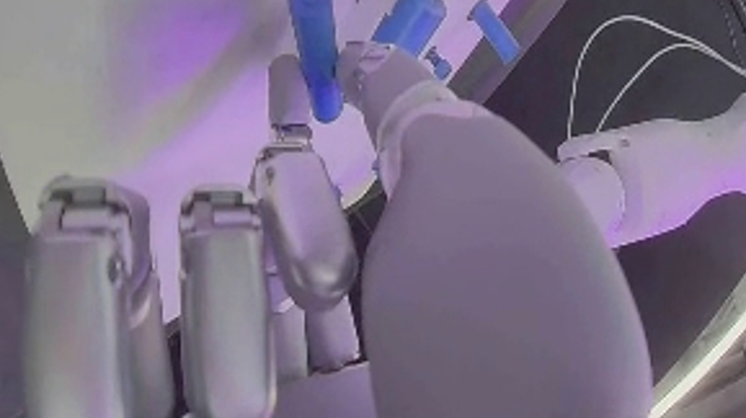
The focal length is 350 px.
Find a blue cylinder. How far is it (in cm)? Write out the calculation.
Position in the image: (419, 9)
Edge pixels: (394, 7), (432, 33)
Apparent size = sqrt((432 - 394)**2 + (33 - 7)**2) = 46 px
True size ~ 2.1 cm
Distance from the camera = focal length * true size / apparent size = 350 * 2.1 / 46 = 16.0 cm
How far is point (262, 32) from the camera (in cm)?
13.0
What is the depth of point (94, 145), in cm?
10.3
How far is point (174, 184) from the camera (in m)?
0.157
